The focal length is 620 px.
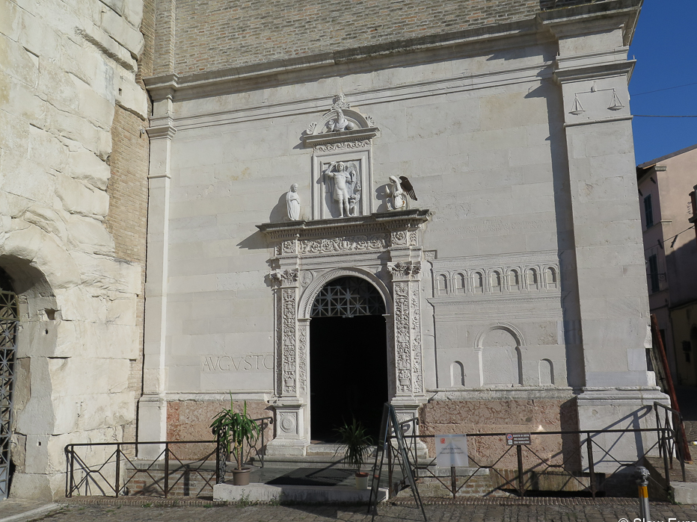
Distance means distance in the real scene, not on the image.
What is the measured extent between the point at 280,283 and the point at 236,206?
166 centimetres

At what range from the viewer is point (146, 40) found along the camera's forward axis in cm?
1154

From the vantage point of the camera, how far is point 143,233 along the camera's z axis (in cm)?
1117

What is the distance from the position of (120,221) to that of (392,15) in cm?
587

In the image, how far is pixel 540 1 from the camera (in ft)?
32.9

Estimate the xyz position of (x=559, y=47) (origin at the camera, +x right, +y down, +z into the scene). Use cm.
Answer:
(330, -335, 969)

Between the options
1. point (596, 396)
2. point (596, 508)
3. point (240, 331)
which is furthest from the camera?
point (240, 331)

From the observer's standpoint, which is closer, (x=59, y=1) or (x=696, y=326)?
(x=59, y=1)

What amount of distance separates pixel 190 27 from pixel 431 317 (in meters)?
7.12

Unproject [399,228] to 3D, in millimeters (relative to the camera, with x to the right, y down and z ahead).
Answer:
(825, -518, 9964)

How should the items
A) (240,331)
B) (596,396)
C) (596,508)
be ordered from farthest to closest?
1. (240,331)
2. (596,396)
3. (596,508)

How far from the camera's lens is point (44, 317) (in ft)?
29.7

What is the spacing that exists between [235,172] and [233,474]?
5308mm

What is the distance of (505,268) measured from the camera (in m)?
9.53

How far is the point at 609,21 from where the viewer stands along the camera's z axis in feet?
31.1

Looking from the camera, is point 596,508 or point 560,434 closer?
point 596,508

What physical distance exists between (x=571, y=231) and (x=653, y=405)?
2698 millimetres

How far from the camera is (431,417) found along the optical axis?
9420 mm

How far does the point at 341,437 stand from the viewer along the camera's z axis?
10.7 metres

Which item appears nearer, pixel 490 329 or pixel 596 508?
pixel 596 508

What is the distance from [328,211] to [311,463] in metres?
4.07

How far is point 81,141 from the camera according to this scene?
31.6ft

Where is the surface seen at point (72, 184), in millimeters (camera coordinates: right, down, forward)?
(-4210, -1162, 9398)
